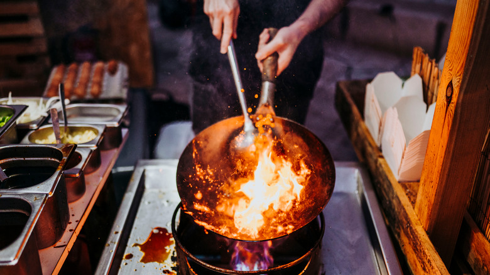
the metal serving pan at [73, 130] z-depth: 109.8 cm
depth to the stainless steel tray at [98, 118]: 122.7 cm
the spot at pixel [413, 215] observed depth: 87.5 cm
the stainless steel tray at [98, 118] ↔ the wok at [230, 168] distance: 45.2 cm
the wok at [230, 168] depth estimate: 95.5 cm
